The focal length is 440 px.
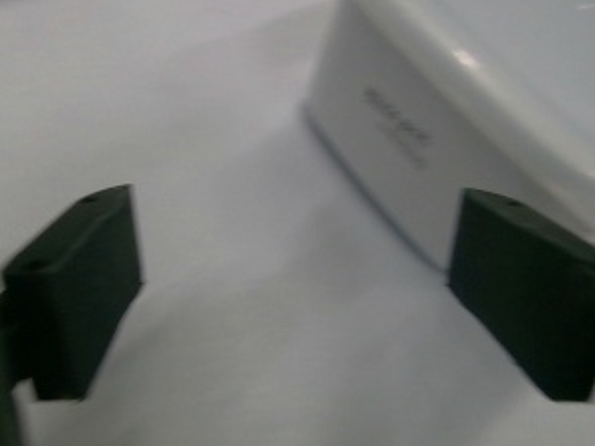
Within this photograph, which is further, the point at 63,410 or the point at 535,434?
the point at 535,434

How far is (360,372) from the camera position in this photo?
126 mm

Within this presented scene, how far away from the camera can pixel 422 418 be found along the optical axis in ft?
0.408

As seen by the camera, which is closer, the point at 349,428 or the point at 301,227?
the point at 349,428

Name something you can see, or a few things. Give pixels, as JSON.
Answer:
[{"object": "container", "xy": [525, 101]}]

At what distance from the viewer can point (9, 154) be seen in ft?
0.429

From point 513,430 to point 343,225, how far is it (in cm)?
7.9

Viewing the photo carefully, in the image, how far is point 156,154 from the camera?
145 mm

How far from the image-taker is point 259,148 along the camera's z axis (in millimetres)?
161

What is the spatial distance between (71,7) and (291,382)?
17.0cm

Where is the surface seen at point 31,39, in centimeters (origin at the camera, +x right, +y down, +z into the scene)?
(-10.2, -7.0, 16.0)

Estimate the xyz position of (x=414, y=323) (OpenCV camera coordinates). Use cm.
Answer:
(3.6, 3.2, 13.9)

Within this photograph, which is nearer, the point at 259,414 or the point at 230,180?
the point at 259,414

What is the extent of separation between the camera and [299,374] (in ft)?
0.399

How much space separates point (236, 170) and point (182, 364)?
0.067 metres

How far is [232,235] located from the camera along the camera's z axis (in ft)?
0.452

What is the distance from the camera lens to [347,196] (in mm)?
163

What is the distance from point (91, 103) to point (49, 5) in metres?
0.061
